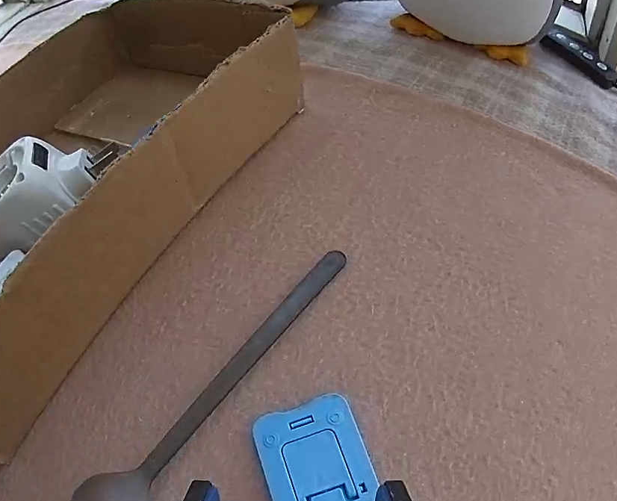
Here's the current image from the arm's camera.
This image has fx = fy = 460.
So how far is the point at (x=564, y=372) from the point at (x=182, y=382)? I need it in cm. 15.3 centimeters
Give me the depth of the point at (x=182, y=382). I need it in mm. 171 millimeters
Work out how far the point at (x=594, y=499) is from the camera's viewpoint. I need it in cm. 12.9 centimeters
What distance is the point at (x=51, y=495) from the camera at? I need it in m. 0.146 meters
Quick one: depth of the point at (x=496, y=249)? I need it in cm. 19.7 centimeters
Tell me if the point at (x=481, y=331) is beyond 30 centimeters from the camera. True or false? false
